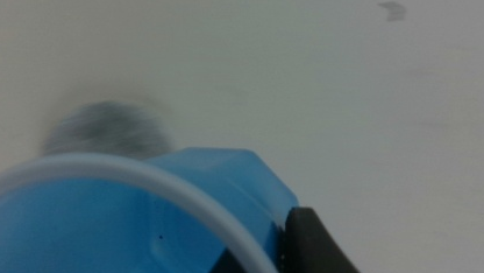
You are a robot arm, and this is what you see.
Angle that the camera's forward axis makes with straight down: 9°
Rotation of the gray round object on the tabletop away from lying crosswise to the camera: 3°
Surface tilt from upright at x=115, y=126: 88°
